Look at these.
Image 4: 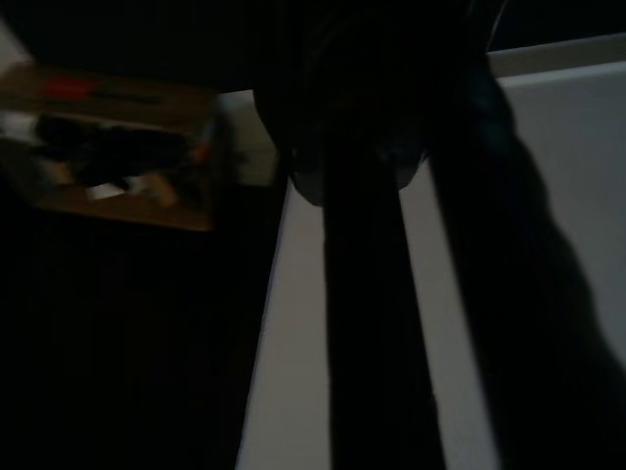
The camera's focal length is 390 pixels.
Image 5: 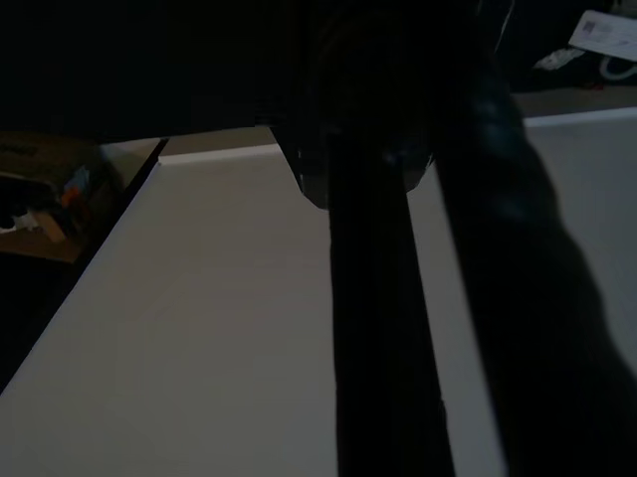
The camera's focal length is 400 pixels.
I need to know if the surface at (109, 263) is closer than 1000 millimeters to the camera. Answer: yes
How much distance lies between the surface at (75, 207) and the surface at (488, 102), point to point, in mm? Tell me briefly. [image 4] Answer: I get 947 millimeters.
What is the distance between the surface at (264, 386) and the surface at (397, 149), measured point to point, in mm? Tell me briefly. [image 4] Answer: roughly 361 millimeters
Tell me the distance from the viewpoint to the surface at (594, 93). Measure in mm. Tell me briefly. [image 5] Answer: Somewhere near 637 millimeters.
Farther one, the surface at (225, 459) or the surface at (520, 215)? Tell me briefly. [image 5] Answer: That's the surface at (225, 459).
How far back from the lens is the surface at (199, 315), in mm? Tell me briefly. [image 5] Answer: Around 502 millimeters.
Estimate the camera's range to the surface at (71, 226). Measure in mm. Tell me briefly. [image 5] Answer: Somewhere near 902 millimeters.
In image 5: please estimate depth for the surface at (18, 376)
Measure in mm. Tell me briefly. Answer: The surface at (18, 376) sits about 492 millimeters away.
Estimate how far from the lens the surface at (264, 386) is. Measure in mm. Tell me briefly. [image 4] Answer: About 387 millimeters from the camera.
